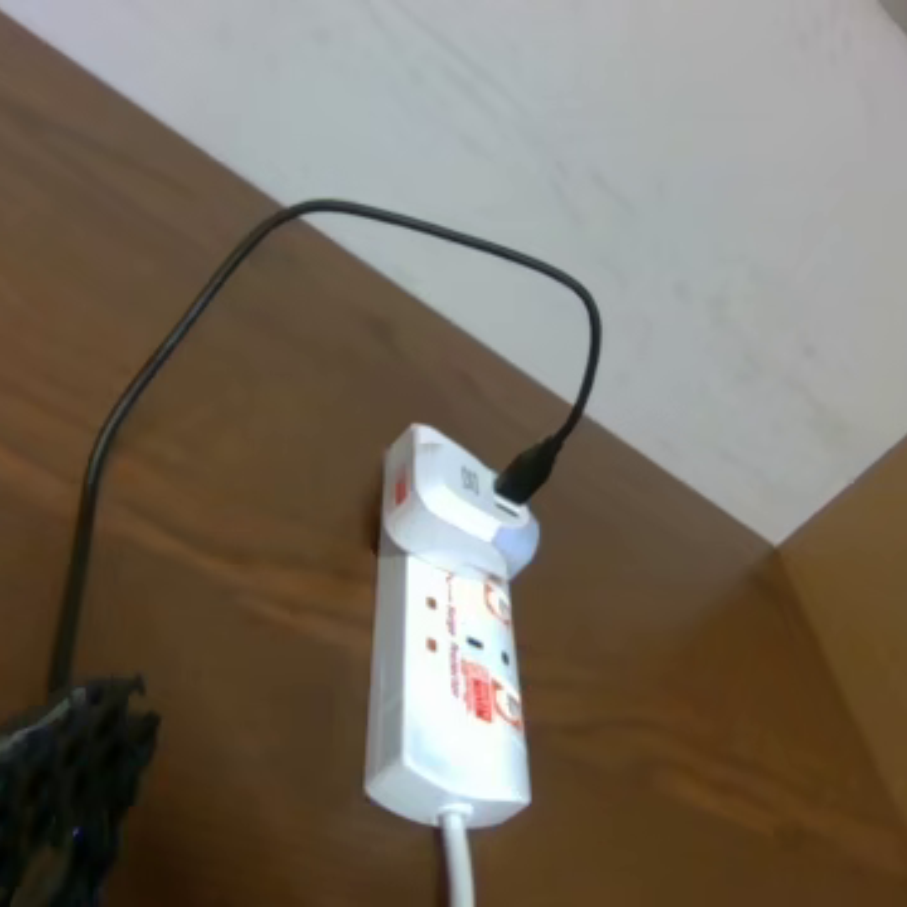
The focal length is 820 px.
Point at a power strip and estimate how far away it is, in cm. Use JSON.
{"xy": [444, 759], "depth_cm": 28.4}
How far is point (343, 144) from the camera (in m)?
0.549
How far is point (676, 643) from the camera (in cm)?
51.0
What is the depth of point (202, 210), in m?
0.494
